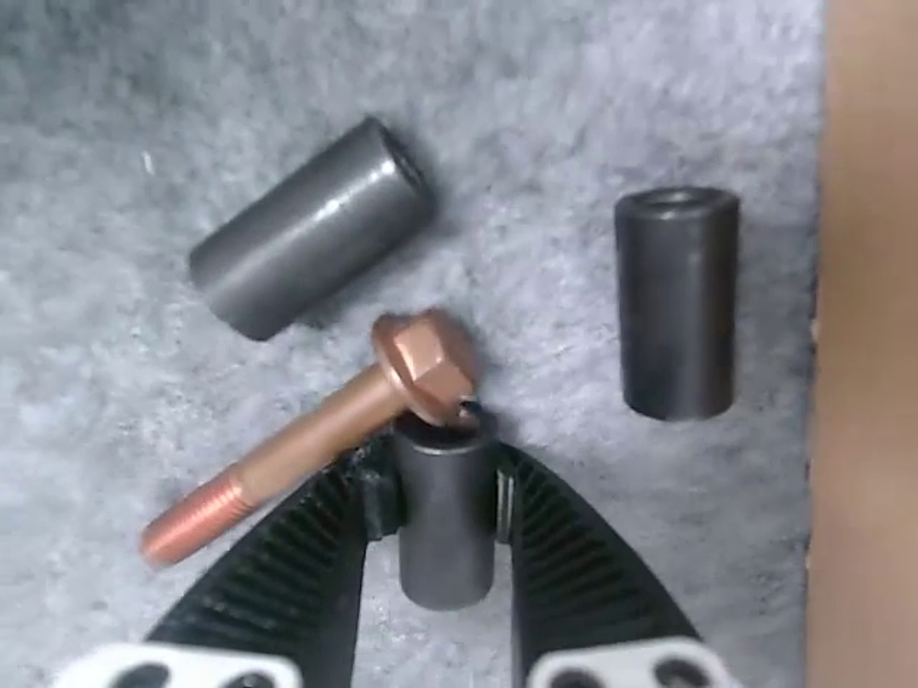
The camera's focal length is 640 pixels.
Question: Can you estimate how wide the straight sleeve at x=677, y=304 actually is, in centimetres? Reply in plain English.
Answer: About 1.7cm across.

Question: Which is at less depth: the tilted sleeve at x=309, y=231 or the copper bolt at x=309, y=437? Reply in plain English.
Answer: The nearer one is the tilted sleeve.

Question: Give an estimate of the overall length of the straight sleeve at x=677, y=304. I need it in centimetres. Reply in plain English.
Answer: Looks like 3.6cm.

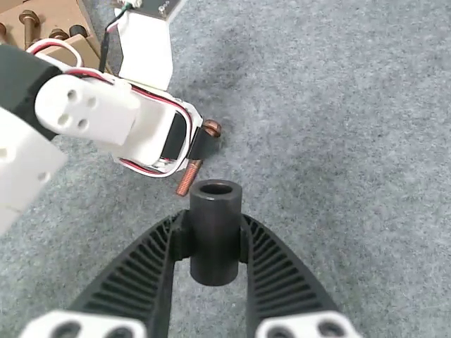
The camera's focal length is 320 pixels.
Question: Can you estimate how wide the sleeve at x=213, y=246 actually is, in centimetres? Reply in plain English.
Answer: About 1.8cm across.

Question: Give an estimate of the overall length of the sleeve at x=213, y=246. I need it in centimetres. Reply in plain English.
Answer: Looks like 4.2cm.

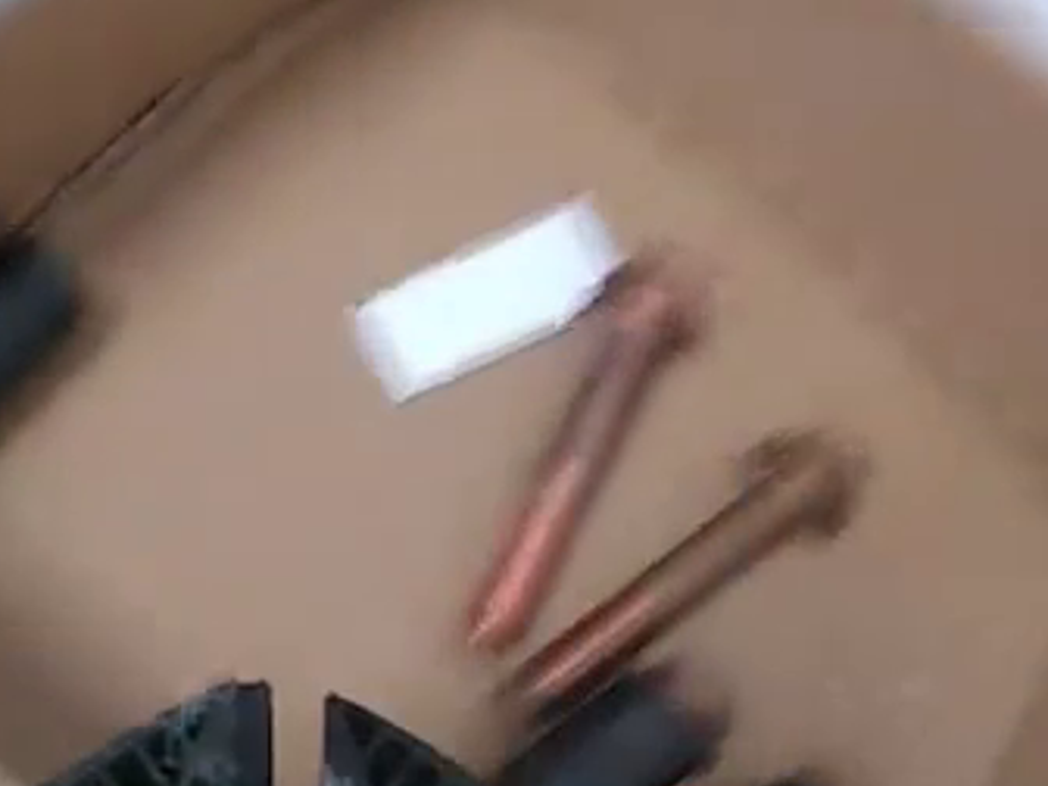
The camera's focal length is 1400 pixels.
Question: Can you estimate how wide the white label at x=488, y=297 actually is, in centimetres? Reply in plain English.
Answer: About 2.0cm across.

